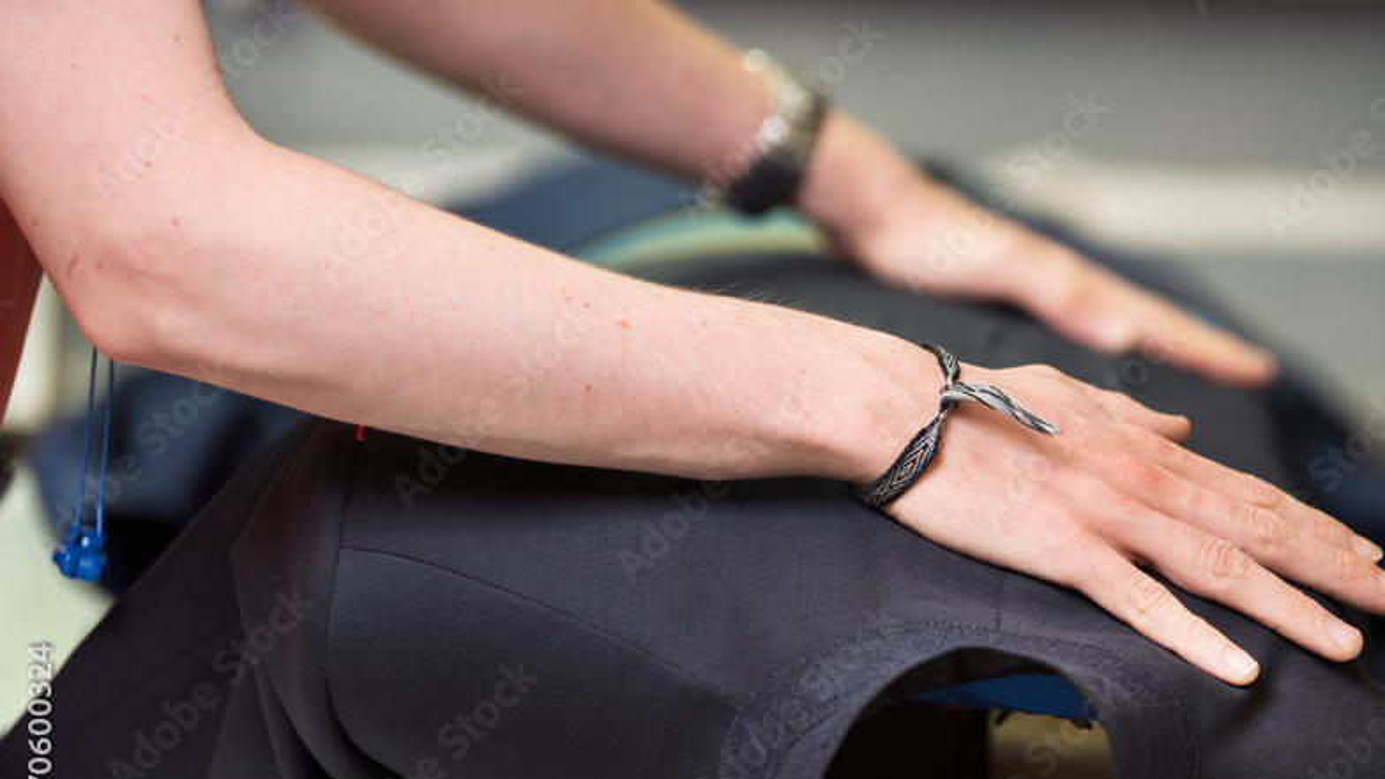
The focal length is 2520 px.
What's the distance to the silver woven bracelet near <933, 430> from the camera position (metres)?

0.769 metres

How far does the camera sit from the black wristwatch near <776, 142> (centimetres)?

111.6 centimetres

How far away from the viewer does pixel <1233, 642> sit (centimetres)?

76.5 centimetres

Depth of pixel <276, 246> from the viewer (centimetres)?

71.8 centimetres

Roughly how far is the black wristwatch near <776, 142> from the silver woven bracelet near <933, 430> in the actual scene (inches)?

14.8 inches

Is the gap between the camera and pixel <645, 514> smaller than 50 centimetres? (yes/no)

no

